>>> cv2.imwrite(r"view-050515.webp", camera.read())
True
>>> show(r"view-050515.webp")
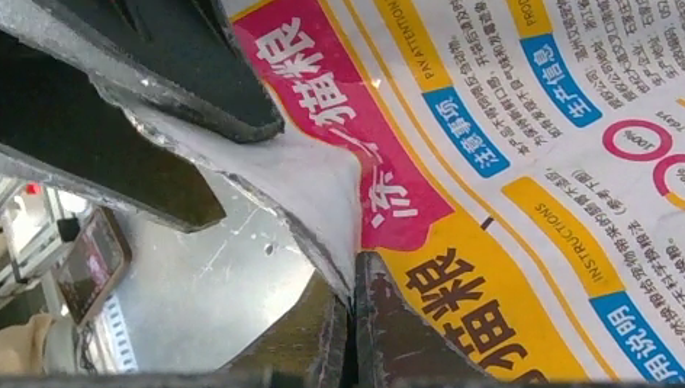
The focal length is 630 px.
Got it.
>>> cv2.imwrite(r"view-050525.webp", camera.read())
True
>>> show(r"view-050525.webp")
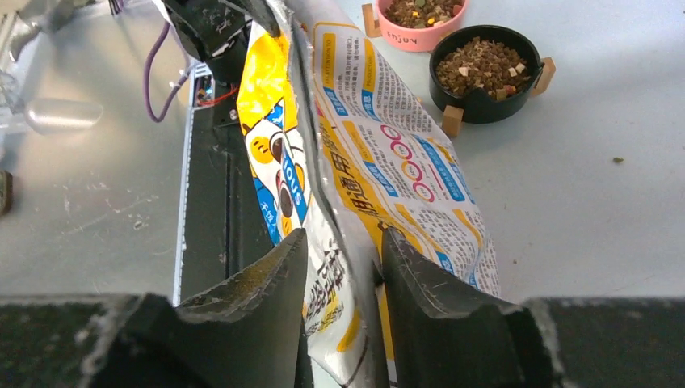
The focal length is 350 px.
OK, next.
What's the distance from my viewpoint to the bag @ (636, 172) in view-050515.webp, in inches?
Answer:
6.6 inches.
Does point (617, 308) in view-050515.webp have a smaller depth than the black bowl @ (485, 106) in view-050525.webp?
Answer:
Yes.
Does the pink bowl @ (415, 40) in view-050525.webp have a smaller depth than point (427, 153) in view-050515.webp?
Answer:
No.
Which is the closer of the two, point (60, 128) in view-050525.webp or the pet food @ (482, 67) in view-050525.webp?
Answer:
The pet food @ (482, 67) in view-050525.webp.
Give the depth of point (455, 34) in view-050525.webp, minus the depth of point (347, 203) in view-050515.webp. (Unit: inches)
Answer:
11.7 inches.
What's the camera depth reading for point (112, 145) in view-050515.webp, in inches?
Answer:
6.5 inches.
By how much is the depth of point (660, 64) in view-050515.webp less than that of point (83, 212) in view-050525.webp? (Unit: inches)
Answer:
12.3 inches.
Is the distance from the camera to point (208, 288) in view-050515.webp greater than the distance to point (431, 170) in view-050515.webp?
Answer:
Yes.
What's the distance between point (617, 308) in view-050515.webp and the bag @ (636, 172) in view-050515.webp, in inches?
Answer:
1.5 inches.
